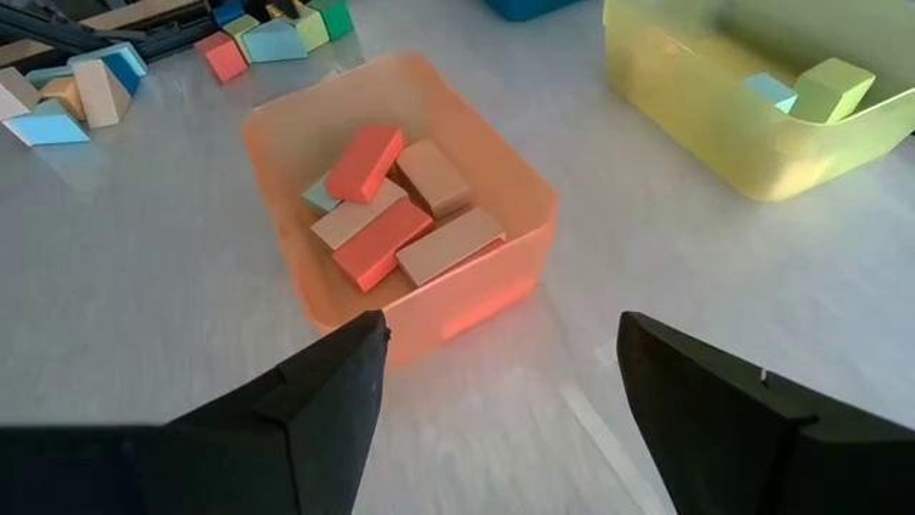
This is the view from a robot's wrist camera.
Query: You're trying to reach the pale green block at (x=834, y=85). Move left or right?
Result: Hmm, right.
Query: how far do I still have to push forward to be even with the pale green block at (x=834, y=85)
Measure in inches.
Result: About 8.5 in along the axis.
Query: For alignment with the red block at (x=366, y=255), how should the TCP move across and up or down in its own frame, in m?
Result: Aligning the claw with the red block at (x=366, y=255) in the gripper frame takes 0.065 m to the left and 0.041 m down.
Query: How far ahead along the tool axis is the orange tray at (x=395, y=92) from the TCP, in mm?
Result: 247 mm in the pointing direction.
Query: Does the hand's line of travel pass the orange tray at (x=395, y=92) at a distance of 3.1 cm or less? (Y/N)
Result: N
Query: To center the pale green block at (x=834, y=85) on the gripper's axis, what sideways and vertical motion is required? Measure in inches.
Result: It's 8.9 in to the right and 2.2 in up.
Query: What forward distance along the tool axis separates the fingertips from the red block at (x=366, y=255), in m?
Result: Close to 0.163 m.
